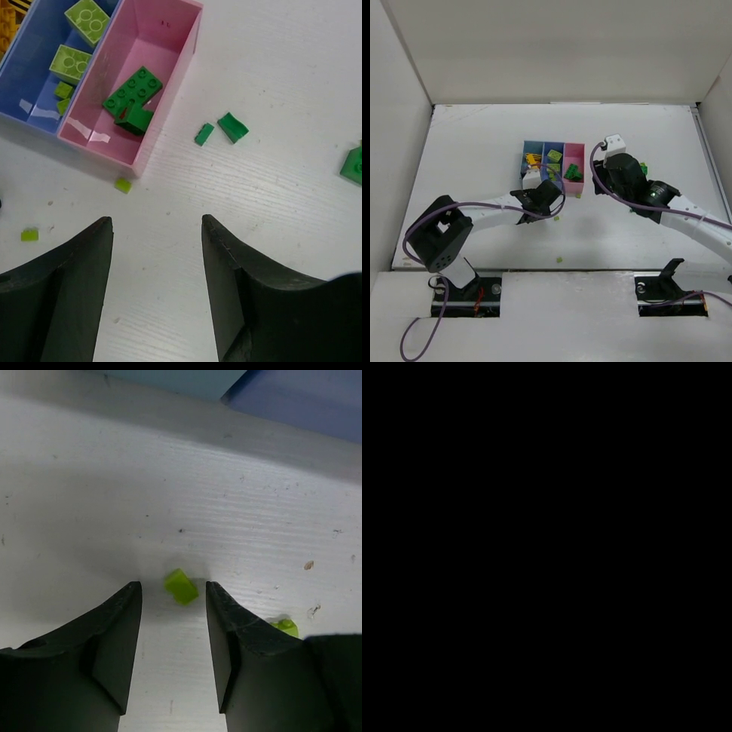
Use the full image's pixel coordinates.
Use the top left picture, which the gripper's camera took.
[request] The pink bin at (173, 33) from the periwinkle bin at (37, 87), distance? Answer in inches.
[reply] roughly 6.3 in
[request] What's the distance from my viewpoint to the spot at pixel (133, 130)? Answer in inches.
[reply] Maybe 12.3 in.
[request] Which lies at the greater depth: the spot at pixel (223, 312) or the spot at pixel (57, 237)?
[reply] The spot at pixel (57, 237) sits farther back.
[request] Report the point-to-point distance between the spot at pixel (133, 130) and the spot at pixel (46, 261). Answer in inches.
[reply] Best guess: 9.4 in.
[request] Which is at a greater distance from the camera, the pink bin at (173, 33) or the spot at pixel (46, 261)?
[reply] the pink bin at (173, 33)
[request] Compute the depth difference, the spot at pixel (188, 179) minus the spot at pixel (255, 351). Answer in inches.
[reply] The spot at pixel (188, 179) is 10.3 in farther back.
